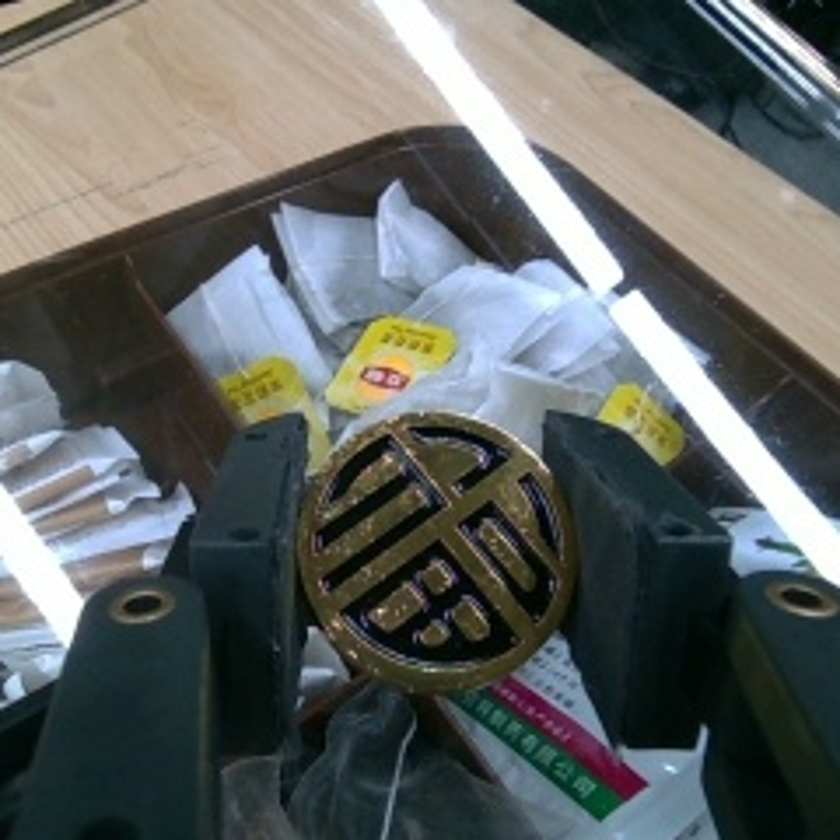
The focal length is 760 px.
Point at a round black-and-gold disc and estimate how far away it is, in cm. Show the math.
Position in the image: (435, 526)
Edge pixels: (375, 429), (499, 676)
Size in pixels = √((499 - 375)² + (676 - 429)²) = 276 px
Physical size ≈ 3.2 cm
Depth = focal length · physical size / size in pixels = 760 · 3.2 / 276 = 8.8 cm
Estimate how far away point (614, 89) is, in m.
0.370
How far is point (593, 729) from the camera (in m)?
0.157
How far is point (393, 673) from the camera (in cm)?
8.3
